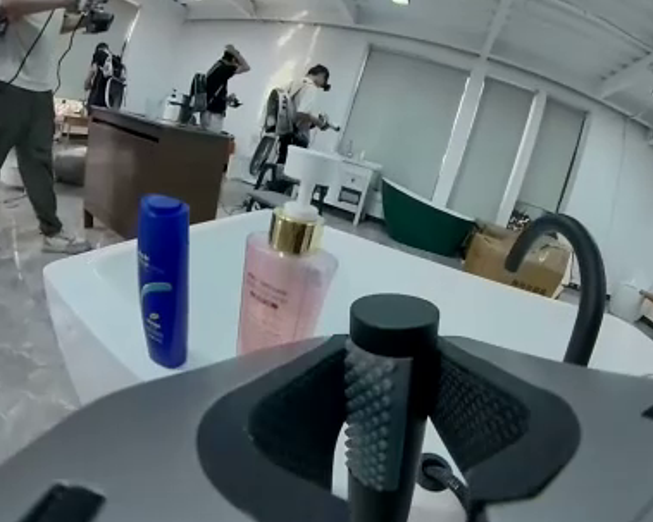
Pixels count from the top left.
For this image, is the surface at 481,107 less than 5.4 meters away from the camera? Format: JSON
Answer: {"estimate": true}
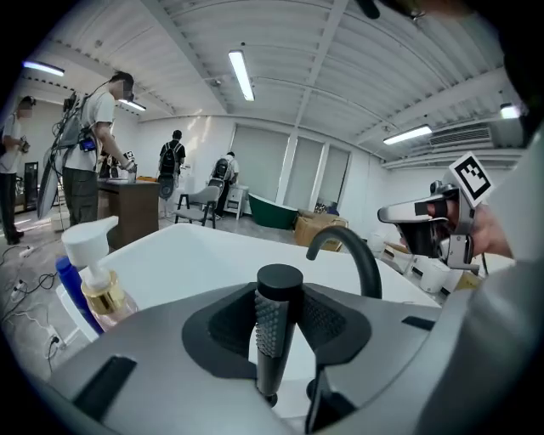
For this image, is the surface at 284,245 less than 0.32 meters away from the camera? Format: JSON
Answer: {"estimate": false}
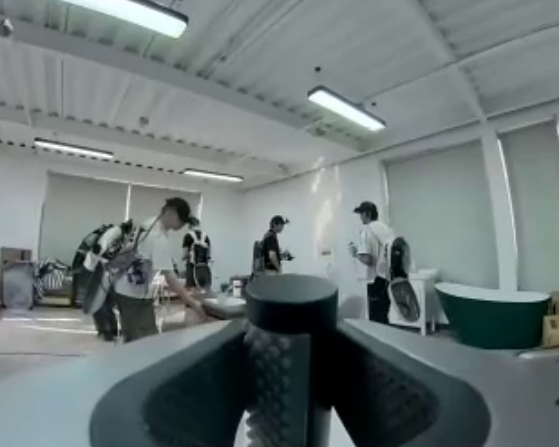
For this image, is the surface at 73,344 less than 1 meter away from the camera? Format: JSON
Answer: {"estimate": false}
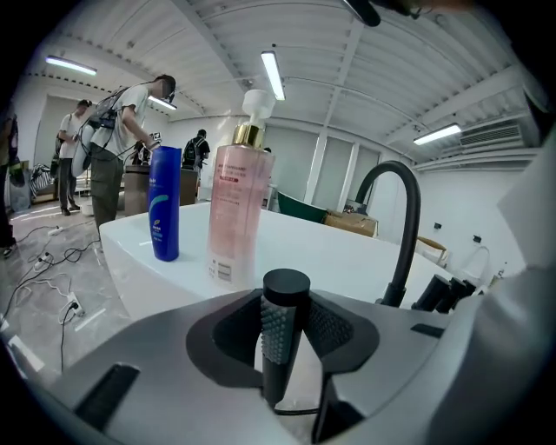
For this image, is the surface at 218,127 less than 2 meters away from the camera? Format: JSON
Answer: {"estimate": false}
